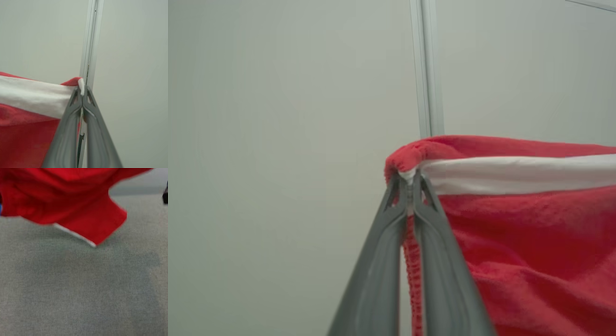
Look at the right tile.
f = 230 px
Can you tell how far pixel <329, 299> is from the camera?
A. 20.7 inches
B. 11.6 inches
A. 20.7 inches

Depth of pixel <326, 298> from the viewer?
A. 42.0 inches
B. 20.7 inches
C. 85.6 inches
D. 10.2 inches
B. 20.7 inches

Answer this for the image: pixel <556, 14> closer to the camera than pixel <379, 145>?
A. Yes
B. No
B. No

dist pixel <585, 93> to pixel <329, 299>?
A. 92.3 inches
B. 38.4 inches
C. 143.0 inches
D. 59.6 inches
B. 38.4 inches

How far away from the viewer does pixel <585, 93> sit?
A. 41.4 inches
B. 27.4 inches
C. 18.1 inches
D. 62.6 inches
B. 27.4 inches

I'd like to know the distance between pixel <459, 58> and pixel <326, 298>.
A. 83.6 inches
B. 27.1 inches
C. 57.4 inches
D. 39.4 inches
B. 27.1 inches

